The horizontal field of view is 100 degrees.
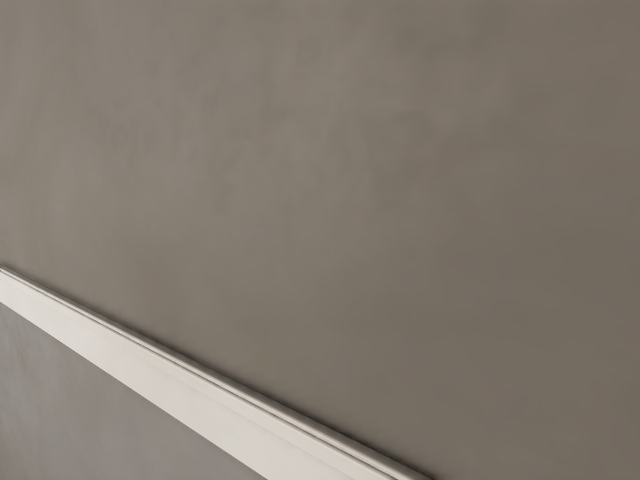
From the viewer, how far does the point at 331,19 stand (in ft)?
0.646

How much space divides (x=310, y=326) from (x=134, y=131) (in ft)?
1.008

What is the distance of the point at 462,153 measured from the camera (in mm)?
168

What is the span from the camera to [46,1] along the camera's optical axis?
1.242ft

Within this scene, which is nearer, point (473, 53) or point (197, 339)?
point (473, 53)

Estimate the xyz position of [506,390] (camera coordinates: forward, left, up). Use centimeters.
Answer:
(17.1, -12.0, -9.6)

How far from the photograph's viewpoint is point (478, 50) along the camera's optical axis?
15.9 centimetres

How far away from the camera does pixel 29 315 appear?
50.4 cm

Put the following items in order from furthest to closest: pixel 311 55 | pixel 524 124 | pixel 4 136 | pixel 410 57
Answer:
pixel 4 136, pixel 311 55, pixel 410 57, pixel 524 124

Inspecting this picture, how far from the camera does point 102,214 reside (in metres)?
0.371

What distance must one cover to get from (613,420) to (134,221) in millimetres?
458

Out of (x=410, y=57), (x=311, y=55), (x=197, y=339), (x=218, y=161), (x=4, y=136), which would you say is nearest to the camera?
(x=410, y=57)

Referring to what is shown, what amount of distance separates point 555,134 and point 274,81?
200mm

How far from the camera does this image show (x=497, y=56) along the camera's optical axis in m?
0.155

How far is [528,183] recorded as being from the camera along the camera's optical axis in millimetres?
155

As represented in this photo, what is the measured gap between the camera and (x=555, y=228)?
5.97 inches

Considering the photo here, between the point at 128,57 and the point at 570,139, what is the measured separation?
1.387 feet

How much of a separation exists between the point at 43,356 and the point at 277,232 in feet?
2.062

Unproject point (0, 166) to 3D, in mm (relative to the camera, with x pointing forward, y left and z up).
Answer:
(523, 626, 144)

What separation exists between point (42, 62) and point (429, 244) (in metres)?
0.604

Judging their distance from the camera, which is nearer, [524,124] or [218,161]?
[524,124]

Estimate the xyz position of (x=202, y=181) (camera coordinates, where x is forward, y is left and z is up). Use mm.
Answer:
(275, 121, 60)

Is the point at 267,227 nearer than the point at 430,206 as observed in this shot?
No
